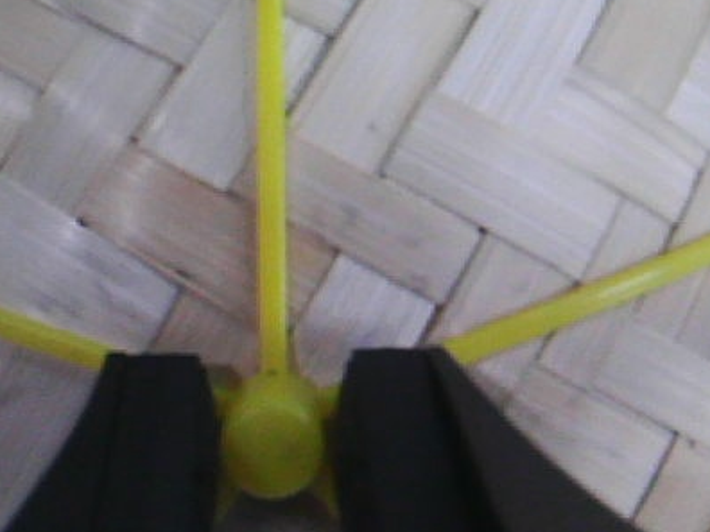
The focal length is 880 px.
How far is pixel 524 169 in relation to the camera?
134 mm

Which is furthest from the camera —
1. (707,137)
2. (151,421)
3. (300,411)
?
(707,137)

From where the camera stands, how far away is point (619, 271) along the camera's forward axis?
0.450 feet

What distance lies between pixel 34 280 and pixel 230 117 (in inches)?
1.52

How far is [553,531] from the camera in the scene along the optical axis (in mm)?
80

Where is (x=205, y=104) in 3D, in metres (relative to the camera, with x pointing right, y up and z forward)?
(-0.022, 0.024, 0.130)

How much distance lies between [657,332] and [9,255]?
0.098 meters

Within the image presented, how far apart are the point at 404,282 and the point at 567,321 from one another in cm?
2.5

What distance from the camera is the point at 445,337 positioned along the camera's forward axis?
0.132 meters

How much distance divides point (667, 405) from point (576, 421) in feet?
0.048

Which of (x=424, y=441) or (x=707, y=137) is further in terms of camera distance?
(x=707, y=137)

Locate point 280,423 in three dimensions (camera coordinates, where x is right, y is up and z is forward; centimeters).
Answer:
(-1.0, -2.0, 11.7)

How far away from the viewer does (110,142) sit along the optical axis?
13.0 cm

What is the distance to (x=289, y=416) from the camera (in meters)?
0.117

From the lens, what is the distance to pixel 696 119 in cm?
14.1

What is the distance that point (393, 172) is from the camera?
0.430ft

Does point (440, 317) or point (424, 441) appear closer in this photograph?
point (424, 441)

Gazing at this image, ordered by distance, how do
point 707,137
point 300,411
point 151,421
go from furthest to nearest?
point 707,137, point 300,411, point 151,421

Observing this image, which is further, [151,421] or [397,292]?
[397,292]

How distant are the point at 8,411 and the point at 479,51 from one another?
90 millimetres

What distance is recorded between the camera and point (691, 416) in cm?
14.2

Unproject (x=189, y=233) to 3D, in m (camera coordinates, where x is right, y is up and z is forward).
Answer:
(-0.024, 0.005, 0.128)
